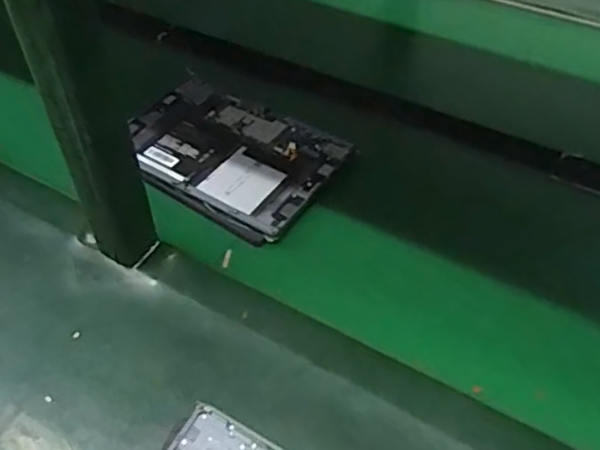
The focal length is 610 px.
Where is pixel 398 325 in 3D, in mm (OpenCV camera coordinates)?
(89, 90, 549)

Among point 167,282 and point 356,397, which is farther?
point 167,282

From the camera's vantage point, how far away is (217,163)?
2.291 ft

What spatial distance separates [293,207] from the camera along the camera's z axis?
0.647 m

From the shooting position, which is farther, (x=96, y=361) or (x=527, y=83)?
(x=527, y=83)

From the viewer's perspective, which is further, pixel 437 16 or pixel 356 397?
pixel 437 16

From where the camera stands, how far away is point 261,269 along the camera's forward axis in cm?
60.2

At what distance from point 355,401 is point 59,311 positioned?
290 mm

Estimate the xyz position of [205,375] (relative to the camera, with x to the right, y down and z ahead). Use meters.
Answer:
(-0.080, 0.128, 0.519)

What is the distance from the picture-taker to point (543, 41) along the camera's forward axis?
1001mm

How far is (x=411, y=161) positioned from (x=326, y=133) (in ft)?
0.388

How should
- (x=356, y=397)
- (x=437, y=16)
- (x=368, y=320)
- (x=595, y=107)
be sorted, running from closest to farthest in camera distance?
(x=356, y=397), (x=368, y=320), (x=595, y=107), (x=437, y=16)

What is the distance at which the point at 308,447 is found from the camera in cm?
47.7

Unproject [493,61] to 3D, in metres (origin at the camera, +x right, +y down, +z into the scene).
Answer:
(0.264, -0.222, 0.833)

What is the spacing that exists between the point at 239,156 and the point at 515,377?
1.223 ft

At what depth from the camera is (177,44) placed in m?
0.898

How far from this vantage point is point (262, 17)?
997 mm

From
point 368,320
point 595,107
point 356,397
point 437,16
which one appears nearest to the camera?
point 356,397

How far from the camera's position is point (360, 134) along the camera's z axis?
0.720 metres

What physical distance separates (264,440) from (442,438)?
0.142m

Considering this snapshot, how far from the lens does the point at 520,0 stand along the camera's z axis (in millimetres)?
1018

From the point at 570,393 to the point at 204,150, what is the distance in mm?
452

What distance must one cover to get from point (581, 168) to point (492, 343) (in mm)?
266
